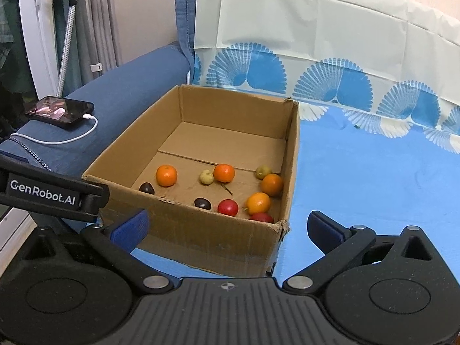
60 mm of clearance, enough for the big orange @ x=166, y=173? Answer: yes
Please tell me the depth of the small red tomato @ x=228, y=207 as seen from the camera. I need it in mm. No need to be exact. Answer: 363
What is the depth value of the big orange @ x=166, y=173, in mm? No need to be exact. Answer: 412
